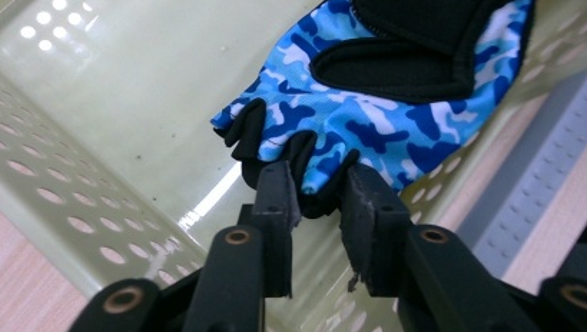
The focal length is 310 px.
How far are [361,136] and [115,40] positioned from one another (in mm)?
172

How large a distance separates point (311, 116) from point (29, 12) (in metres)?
0.211

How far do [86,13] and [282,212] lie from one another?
206 mm

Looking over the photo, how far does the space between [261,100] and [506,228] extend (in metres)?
0.087

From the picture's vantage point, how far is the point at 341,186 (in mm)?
101

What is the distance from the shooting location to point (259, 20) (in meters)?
0.190

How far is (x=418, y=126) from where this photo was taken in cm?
10.8

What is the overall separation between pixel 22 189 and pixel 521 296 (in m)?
0.133

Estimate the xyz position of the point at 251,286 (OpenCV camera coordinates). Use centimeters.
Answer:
(-0.8, 2.1, 5.5)

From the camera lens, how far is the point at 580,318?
0.051 meters

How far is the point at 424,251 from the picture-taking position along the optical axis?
0.064 meters

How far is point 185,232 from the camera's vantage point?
0.162 m

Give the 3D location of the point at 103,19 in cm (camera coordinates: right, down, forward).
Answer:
(-12.0, -9.3, 19.2)

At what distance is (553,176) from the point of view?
0.278 ft

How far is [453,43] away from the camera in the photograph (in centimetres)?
9.9

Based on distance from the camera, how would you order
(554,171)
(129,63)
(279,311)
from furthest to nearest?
(129,63) > (279,311) > (554,171)

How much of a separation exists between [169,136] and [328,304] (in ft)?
0.406

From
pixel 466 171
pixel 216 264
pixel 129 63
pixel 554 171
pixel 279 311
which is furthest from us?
pixel 129 63

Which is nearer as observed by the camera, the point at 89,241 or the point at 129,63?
the point at 89,241

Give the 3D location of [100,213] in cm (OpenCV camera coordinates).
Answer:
(-7.3, 1.8, 11.6)

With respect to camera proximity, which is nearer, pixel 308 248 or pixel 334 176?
pixel 334 176

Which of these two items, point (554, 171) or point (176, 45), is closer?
point (554, 171)

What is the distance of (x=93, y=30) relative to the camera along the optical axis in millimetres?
190
